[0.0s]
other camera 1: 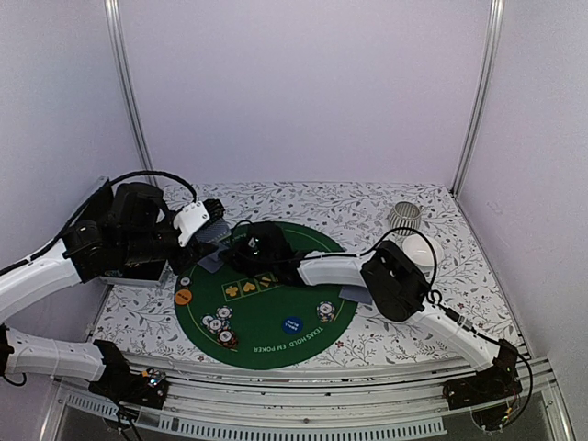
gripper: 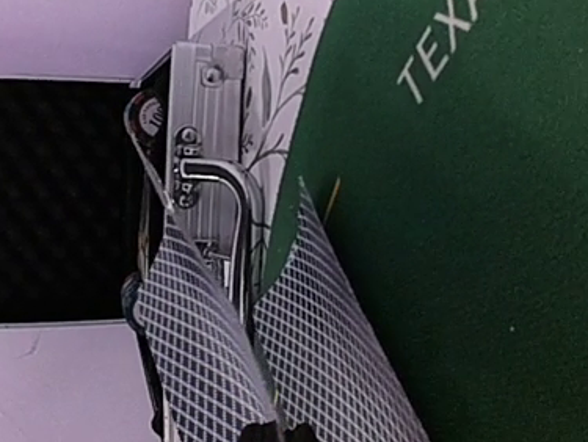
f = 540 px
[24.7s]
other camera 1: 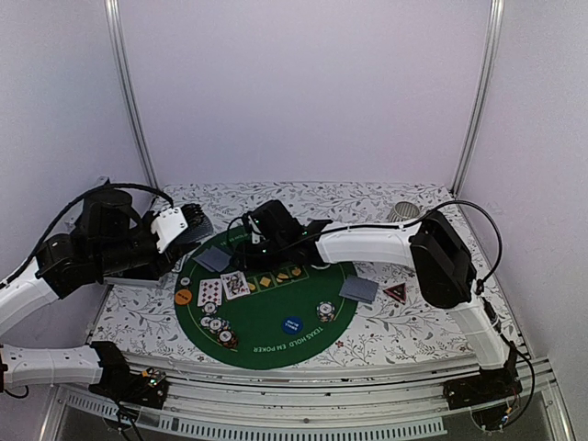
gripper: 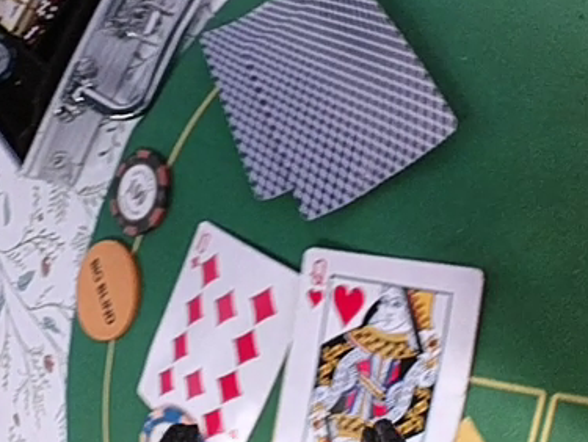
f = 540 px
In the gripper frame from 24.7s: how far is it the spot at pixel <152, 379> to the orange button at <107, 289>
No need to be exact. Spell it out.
five centimetres
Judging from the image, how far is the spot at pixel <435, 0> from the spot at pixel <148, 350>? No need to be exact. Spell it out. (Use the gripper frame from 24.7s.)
eighteen centimetres
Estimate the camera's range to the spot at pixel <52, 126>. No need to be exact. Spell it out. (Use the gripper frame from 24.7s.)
twenty-five centimetres
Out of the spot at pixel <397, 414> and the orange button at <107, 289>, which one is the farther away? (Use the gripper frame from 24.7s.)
the orange button at <107, 289>
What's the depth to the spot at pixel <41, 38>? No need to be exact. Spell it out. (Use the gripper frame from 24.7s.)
thirty-one centimetres
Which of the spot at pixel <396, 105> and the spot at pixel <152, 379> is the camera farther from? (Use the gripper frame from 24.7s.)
the spot at pixel <152, 379>
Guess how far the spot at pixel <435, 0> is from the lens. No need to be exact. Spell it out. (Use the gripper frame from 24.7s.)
seventeen centimetres
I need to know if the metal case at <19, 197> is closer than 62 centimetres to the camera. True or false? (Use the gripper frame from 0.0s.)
true
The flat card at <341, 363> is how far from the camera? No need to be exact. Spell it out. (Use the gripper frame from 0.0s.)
twelve centimetres
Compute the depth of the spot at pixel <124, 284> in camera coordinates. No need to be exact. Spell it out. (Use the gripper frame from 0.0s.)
forty centimetres
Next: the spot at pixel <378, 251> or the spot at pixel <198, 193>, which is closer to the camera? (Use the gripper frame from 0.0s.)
the spot at pixel <378, 251>
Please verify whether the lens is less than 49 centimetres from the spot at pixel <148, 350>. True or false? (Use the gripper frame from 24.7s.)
true
